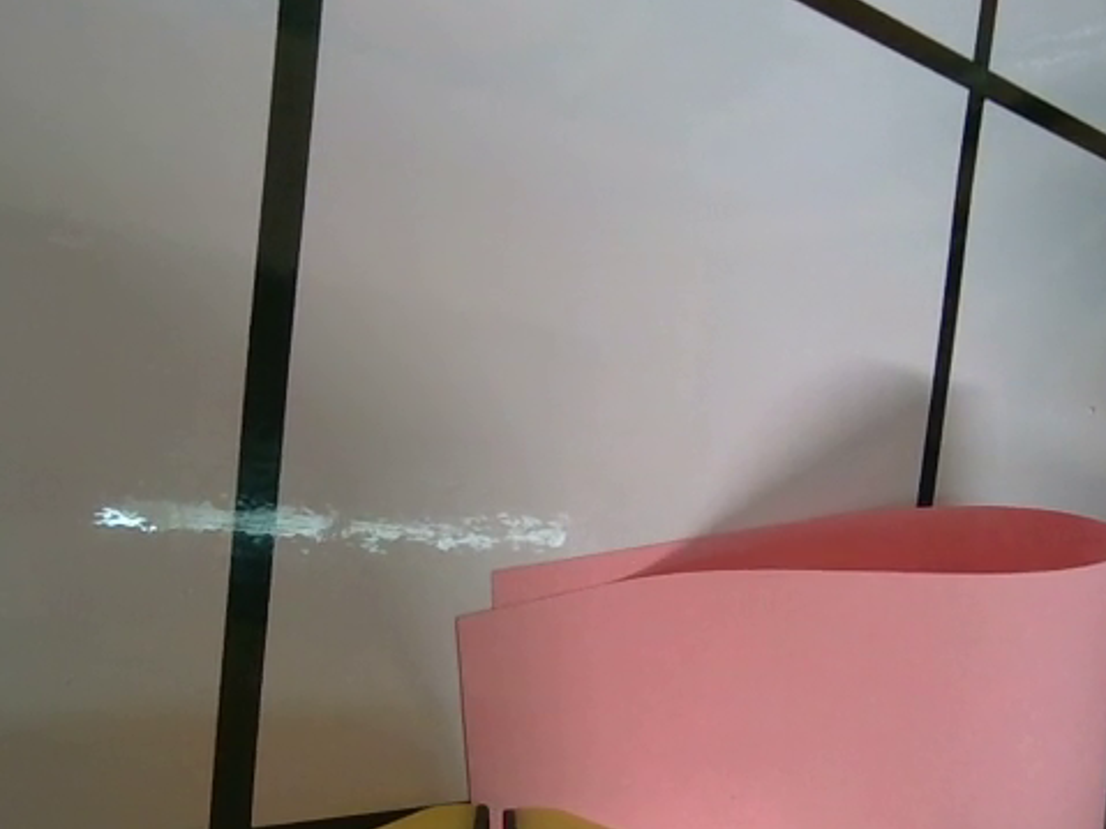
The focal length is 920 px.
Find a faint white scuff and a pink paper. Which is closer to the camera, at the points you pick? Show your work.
Faint white scuff: at (287, 523), depth ~ 8.5 cm
Pink paper: at (850, 712), depth ~ 11.0 cm
Depths: 8.5 < 11.0
Answer: faint white scuff
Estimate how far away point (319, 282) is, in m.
0.084
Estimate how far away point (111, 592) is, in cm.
7.7
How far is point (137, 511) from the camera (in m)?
0.078
